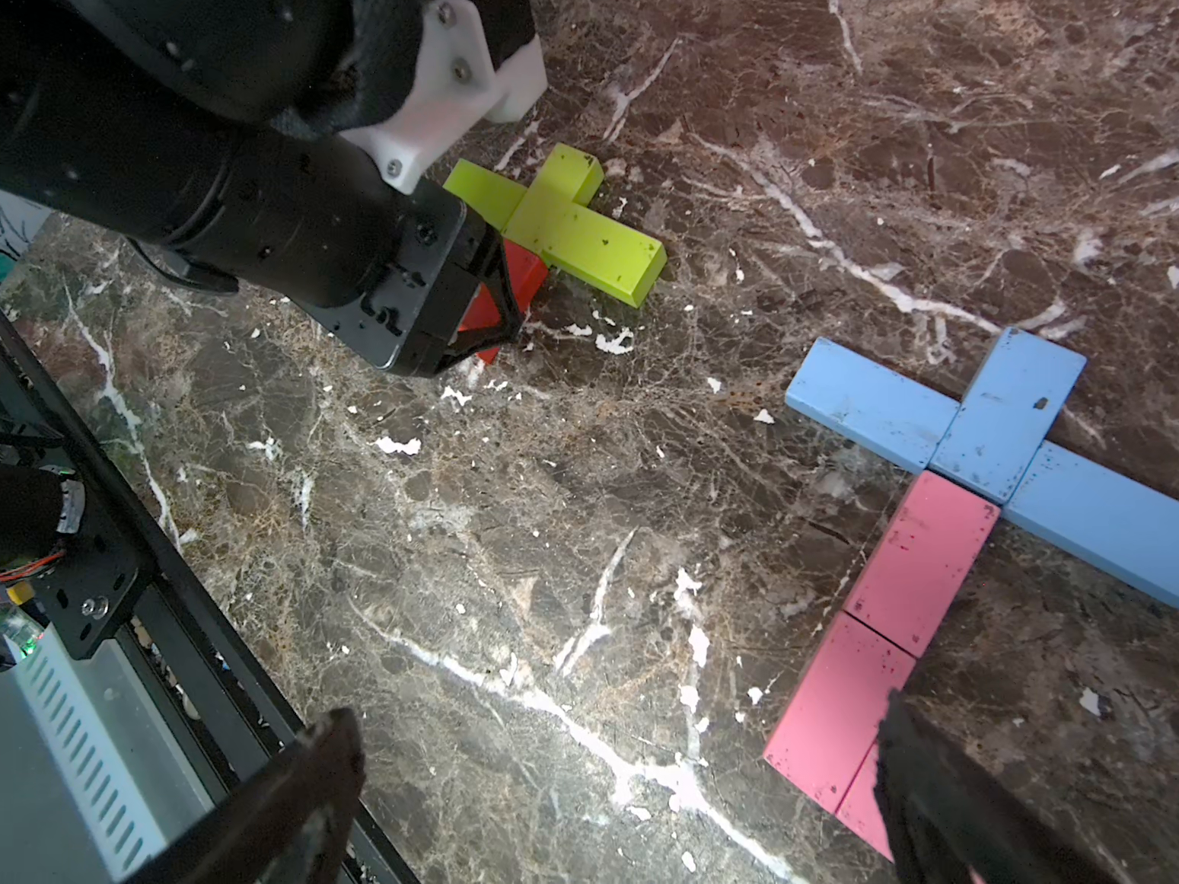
which is nearer, the pink block at (913, 574) or the lime green block at (492, 193)
=> pink block
Please tell me how long the pink block at (913, 574) is. I need it in cm.
=> 6.0
The red block at (527, 269) — depth? I need it in cm.
=> 28.0
